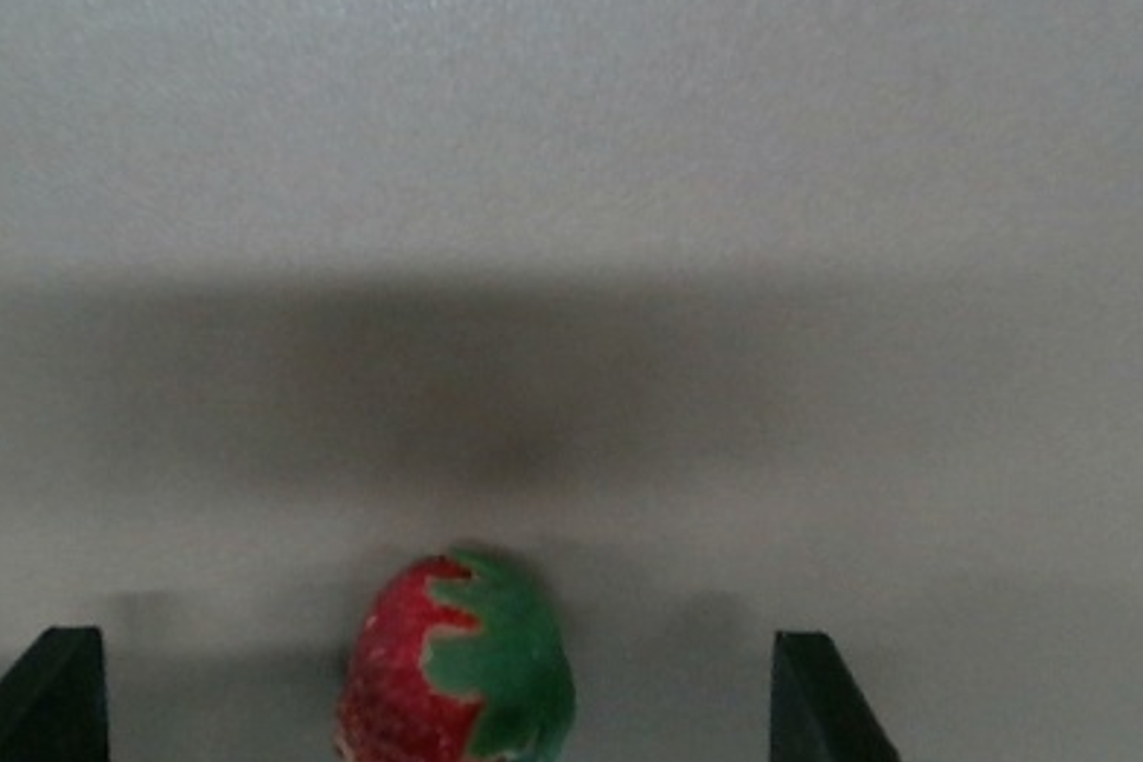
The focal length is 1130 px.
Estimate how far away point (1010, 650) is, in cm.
16.9
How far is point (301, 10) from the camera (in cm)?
15.4
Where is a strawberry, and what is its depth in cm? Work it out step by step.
Pixel: (460, 684)
Endpoints: (359, 641), (570, 715)
Apparent span = sqrt((570 - 359)**2 + (715 - 641)**2) = 224 px
True span ~ 3.0 cm
Depth = focal length * true span / apparent span = 1130 * 3.0 / 224 = 15.1 cm
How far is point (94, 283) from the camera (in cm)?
15.6
